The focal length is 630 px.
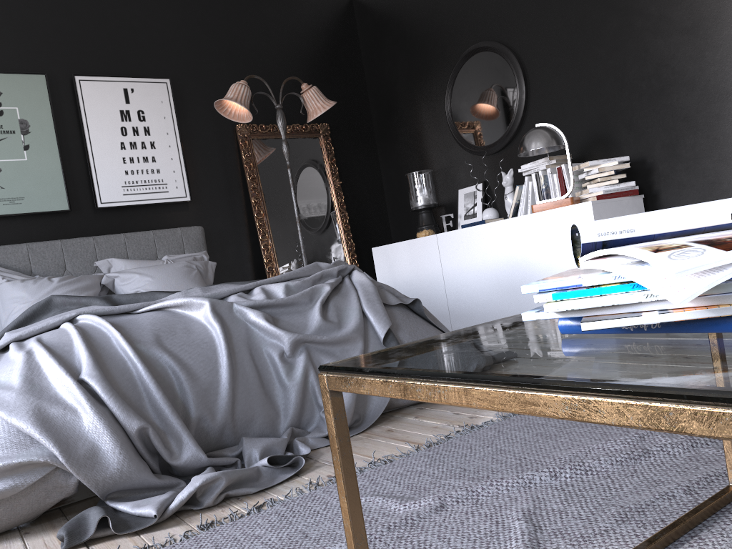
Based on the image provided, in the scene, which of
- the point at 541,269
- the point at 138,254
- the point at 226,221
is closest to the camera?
the point at 541,269

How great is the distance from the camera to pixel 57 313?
116 inches

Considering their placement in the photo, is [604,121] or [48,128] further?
[48,128]

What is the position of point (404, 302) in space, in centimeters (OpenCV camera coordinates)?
(20, 8, 326)

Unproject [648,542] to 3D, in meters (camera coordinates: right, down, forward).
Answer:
(0.59, 0.54, 1.33)

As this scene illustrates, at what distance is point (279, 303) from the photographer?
2931mm

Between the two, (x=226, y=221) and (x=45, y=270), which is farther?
(x=226, y=221)

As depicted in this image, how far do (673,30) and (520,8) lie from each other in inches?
51.4

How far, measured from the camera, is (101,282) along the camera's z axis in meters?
4.57

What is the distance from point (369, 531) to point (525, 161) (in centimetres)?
402

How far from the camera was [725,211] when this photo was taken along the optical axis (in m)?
0.79

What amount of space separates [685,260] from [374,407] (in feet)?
7.85

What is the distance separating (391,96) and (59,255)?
344 cm

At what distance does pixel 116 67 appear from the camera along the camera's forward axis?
5.23 meters

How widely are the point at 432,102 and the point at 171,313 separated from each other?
12.7 ft

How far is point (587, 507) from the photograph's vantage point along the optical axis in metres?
1.61

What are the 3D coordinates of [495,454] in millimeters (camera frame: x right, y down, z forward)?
(436, 565, 2142)

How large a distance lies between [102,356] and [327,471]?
99cm

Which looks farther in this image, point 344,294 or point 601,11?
point 601,11

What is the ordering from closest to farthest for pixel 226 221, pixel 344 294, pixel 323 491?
pixel 323 491 < pixel 344 294 < pixel 226 221

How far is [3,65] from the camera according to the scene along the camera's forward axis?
4774 millimetres

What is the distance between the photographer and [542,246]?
426cm

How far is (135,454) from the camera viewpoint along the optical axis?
2207 millimetres
